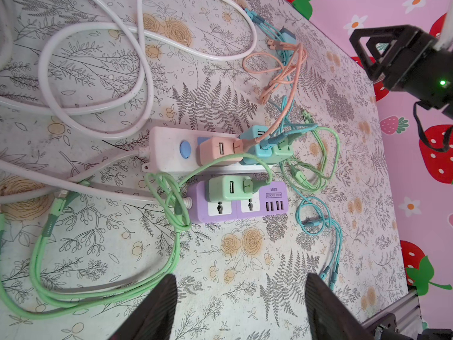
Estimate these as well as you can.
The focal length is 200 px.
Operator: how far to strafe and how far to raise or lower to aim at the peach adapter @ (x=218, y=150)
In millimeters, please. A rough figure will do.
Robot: 23 mm to the left, 7 mm up
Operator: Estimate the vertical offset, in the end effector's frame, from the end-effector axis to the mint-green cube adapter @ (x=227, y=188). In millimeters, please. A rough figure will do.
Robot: 26 mm down
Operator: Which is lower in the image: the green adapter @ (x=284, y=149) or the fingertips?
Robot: the fingertips
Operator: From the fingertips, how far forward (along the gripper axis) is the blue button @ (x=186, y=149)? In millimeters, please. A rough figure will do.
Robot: 166 mm
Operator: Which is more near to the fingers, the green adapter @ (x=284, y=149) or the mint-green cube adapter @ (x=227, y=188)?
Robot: the mint-green cube adapter
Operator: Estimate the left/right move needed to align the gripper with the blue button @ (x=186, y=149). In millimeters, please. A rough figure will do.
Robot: 65 mm to the left
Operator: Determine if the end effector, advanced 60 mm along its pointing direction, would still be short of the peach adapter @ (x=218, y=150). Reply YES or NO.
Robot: YES
